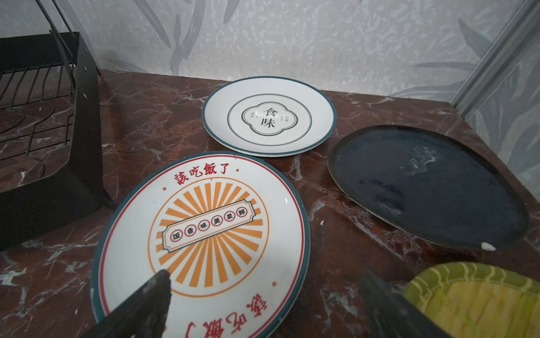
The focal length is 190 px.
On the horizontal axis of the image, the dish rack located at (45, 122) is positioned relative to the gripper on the left.
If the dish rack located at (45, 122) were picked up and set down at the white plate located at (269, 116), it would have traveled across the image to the right.
